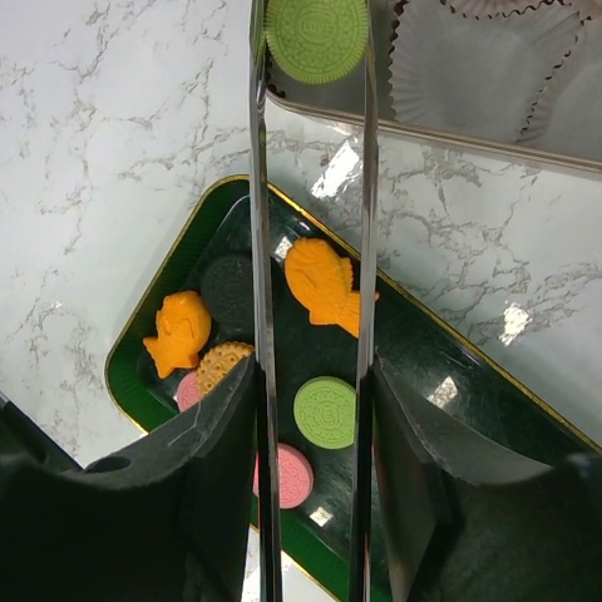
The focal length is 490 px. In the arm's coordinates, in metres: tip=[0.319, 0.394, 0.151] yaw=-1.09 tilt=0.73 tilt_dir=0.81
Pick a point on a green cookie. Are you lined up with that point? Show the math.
Green cookie: at (316, 38)
Spot straight below the gripper: (381, 298)
Error right in the picture: about -0.006 m
Error up in the picture: about 0.103 m
Picture right, in the arm's axes = (cos(yaw), sin(yaw)) = (cos(-1.09), sin(-1.09)) = (0.462, -0.887)
Picture up, in the arm's axes = (-sin(yaw), cos(yaw)) = (0.887, 0.462)
Move = error right * picture right + error up * picture up = -0.006 * (0.462, -0.887) + 0.103 * (0.887, 0.462) = (0.089, 0.053) m
New position = tip + move = (0.319, 0.394) + (0.089, 0.053) = (0.408, 0.447) m
Length of the move = sqrt(0.089^2 + 0.053^2) = 0.104 m
Lined up (within 0.02 m)? 0.104 >= 0.02, so no
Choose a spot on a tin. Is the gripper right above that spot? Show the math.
Tin: at (512, 149)
Spot straight below the gripper: (381, 298)
Error right in the picture: about 0.059 m
Error up in the picture: about 0.072 m
Picture right, in the arm's axes = (cos(yaw), sin(yaw)) = (cos(-1.09), sin(-1.09)) = (0.462, -0.887)
Picture up, in the arm's axes = (-sin(yaw), cos(yaw)) = (0.887, 0.462)
Move = error right * picture right + error up * picture up = 0.059 * (0.462, -0.887) + 0.072 * (0.887, 0.462) = (0.091, -0.019) m
New position = tip + move = (0.319, 0.394) + (0.091, -0.019) = (0.410, 0.375) m
Length of the move = sqrt(0.091^2 + (-0.019)^2) = 0.093 m
Lined up (within 0.02 m)? 0.093 >= 0.02, so no
